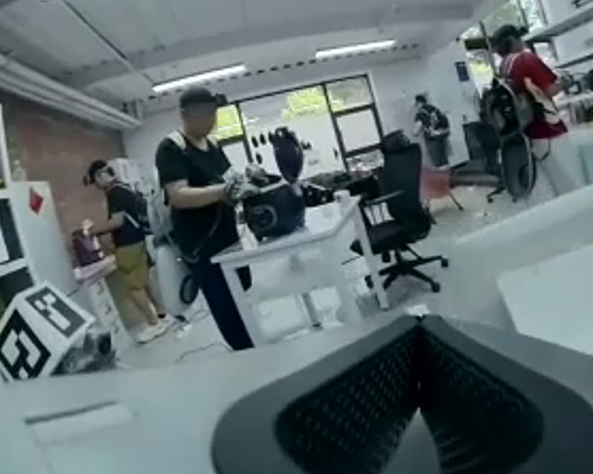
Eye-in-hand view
What's the camera depth reading for the spot at pixel (577, 159)? In feet, please. No need to be exact. Answer in a sentence. The estimated depth of the spot at pixel (577, 159) from the camera is 5 ft.
distance camera the spot at pixel (404, 154)
In feet, please. No need to be exact. Answer in a sentence. The distance between the lens and the spot at pixel (404, 154) is 7 ft.
Work out which of the spot at pixel (321, 127) and the spot at pixel (182, 54) is closer to the camera. Answer in a sentence. Of the spot at pixel (182, 54) and the spot at pixel (321, 127), the one nearer the lens is the spot at pixel (182, 54).
